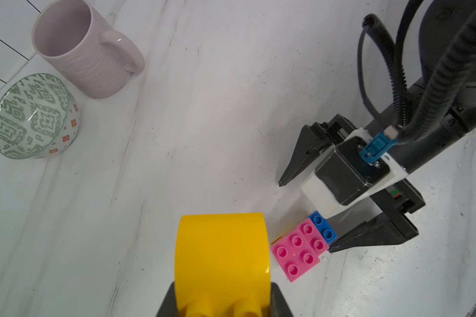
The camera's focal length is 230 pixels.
Suppose a fan blew on the lilac mug from the side that faces away from the centre of the picture. Which way would it get pushed, right or left?
=> right
Ignoring the half of the frame that the lilac mug is in, which half remains to look at, right or left?
=> right
